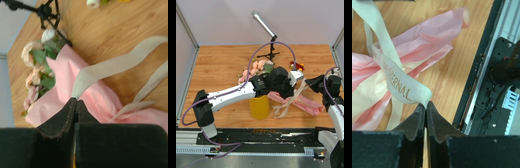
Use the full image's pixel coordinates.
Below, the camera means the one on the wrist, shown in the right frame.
(1) From the wrist camera view, is the beige ribbon at (397, 82) on the gripper's left side? Return a boolean.
Solution: True
(2) How far forward, along the gripper's axis, is the beige ribbon at (397, 82) from the tips of the jaws? I need it in m. Number only.
Solution: 0.023
